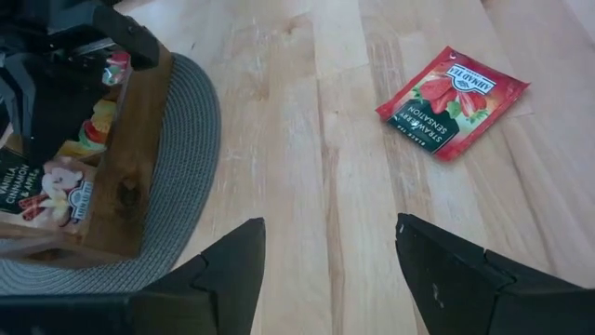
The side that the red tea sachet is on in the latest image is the right.
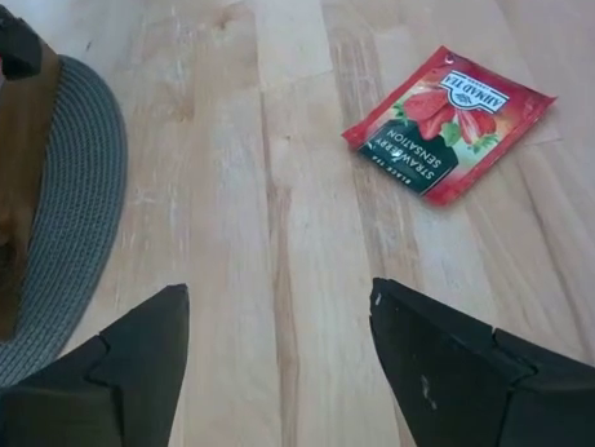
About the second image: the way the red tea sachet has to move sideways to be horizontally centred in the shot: left.
